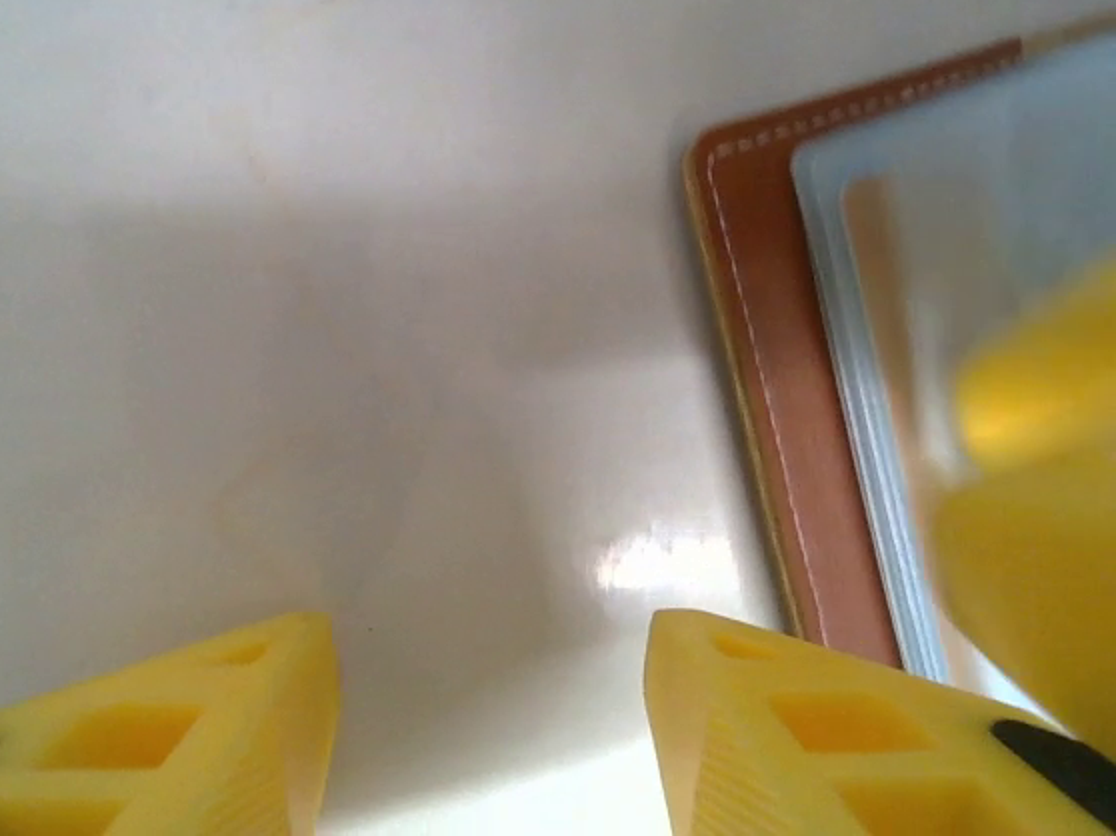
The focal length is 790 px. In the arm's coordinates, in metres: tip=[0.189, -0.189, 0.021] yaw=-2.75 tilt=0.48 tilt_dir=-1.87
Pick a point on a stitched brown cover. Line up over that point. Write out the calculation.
Stitched brown cover: pixel (741, 187)
Going straight down, the gripper lands at: (468, 618)
Error right in the picture ≈ 0.036 m
Error up in the picture ≈ 0.055 m
Picture right, in the arm's axes = (cos(yaw), sin(yaw)) = (cos(-2.75), sin(-2.75)) = (-0.924, -0.382)
Picture up, in the arm's axes = (-sin(yaw), cos(yaw)) = (0.382, -0.924)
Move = error right × picture right + error up × picture up = 0.036 × (-0.924, -0.382) + 0.055 × (0.382, -0.924) = (-0.012, -0.065) m
New position = tip + move = (0.189, -0.189) + (-0.012, -0.065) = (0.177, -0.254) m
Distance to move = √((-0.012)² + (-0.065)²) = 0.066 m
Lined up before the move (within 0.02 m)? 0.066 ≥ 0.02, so no
